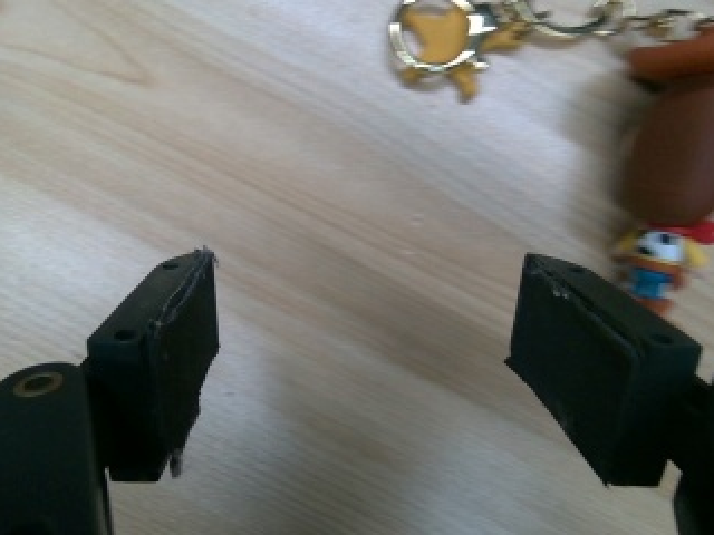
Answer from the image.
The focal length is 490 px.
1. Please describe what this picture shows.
The picture shows two dark gripper fingers above a pale wood-grain surface, with a metal ring and chain, a yellow piece, a brown object and a small colourful figure towards the upper right.
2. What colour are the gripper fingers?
The gripper fingers are black.
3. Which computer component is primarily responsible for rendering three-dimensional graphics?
The graphics processing unit (GPU).
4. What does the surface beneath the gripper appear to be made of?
The surface appears to be made of wood or a wood-effect laminate.
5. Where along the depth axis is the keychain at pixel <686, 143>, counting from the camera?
4.4 in
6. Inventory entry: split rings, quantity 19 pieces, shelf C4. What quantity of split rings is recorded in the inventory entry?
The recorded quantity is 19 pieces.
